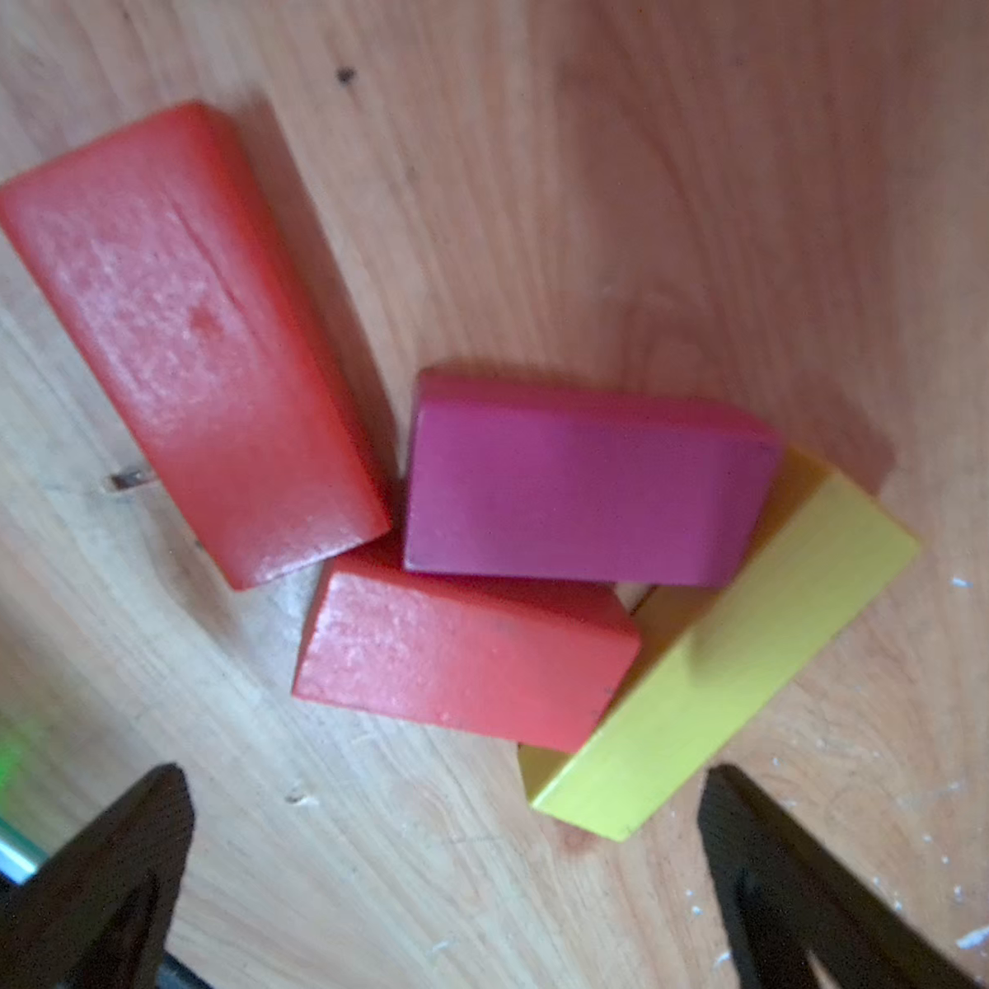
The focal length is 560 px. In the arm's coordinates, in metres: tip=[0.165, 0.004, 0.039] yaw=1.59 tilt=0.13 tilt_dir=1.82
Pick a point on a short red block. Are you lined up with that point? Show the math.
Short red block: pixel (463, 669)
Going straight down, the gripper lands at: (432, 725)
Offset right in the image ~ 0.006 m
Offset up in the image ~ 0.013 m
Image right, in the arm's axes = (cos(yaw), sin(yaw)) = (cos(1.59), sin(1.59)) = (-0.019, 1.000)
Image up, in the arm's axes = (-sin(yaw), cos(yaw)) = (-1.000, -0.019)
Move = offset right * image right + offset up * image up = 0.006 * (-0.019, 1.000) + 0.013 * (-1.000, -0.019) = (-0.013, 0.006) m
Target = tip + move = (0.165, 0.004) + (-0.013, 0.006) = (0.152, 0.010) m
Distance to move = sqrt((-0.013)**2 + 0.006**2) = 0.014 m
Lined up (within 0.02 m)? 0.014 < 0.02, so yes
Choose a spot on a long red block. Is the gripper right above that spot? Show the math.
Long red block: pixel (191, 344)
Going straight down, the gripper lands at: (432, 725)
Offset right in the image ~ -0.033 m
Offset up in the image ~ 0.070 m
Image right, in the arm's axes = (cos(yaw), sin(yaw)) = (cos(1.59), sin(1.59)) = (-0.019, 1.000)
Image up, in the arm's axes = (-sin(yaw), cos(yaw)) = (-1.000, -0.019)
Move = offset right * image right + offset up * image up = -0.033 * (-0.019, 1.000) + 0.070 * (-1.000, -0.019) = (-0.069, -0.034) m
Target = tip + move = (0.165, 0.004) + (-0.069, -0.034) = (0.096, -0.030) m
Distance to move = sqrt((-0.069)**2 + (-0.034)**2) = 0.077 m
Lined up (within 0.02 m)? 0.077 >= 0.02, so no
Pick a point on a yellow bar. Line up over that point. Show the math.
Yellow bar: pixel (731, 669)
Going straight down, the gripper lands at: (432, 725)
Offset right in the image ~ 0.060 m
Offset up in the image ~ 0.007 m
Image right, in the arm's axes = (cos(yaw), sin(yaw)) = (cos(1.59), sin(1.59)) = (-0.019, 1.000)
Image up, in the arm's axes = (-sin(yaw), cos(yaw)) = (-1.000, -0.019)
Move = offset right * image right + offset up * image up = 0.060 * (-0.019, 1.000) + 0.007 * (-1.000, -0.019) = (-0.008, 0.060) m
Target = tip + move = (0.165, 0.004) + (-0.008, 0.060) = (0.157, 0.064) m
Distance to move = sqrt((-0.008)**2 + 0.060**2) = 0.061 m
Lined up already (within 0.02 m)? 0.061 >= 0.02, so no
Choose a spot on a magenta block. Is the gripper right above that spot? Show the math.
Magenta block: pixel (574, 480)
Going straight down, the gripper lands at: (432, 725)
Offset right in the image ~ 0.024 m
Offset up in the image ~ 0.048 m
Image right, in the arm's axes = (cos(yaw), sin(yaw)) = (cos(1.59), sin(1.59)) = (-0.019, 1.000)
Image up, in the arm's axes = (-sin(yaw), cos(yaw)) = (-1.000, -0.019)
Move = offset right * image right + offset up * image up = 0.024 * (-0.019, 1.000) + 0.048 * (-1.000, -0.019) = (-0.048, 0.023) m
Target = tip + move = (0.165, 0.004) + (-0.048, 0.023) = (0.117, 0.027) m
Distance to move = sqrt((-0.048)**2 + 0.023**2) = 0.053 m
Lined up (within 0.02 m)? 0.053 >= 0.02, so no
